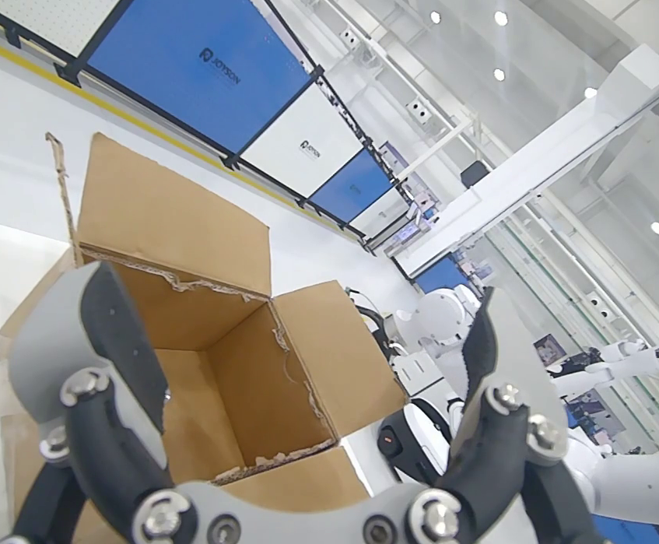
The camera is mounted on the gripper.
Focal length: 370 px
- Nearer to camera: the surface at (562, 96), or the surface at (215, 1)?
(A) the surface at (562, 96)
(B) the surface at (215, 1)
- (B) the surface at (215, 1)
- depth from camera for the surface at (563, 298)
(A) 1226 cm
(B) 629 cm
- (B) 629 cm
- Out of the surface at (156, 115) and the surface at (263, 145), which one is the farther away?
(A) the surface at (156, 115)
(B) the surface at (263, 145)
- (B) the surface at (263, 145)
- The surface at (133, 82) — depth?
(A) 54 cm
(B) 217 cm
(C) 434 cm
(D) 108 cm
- (B) 217 cm
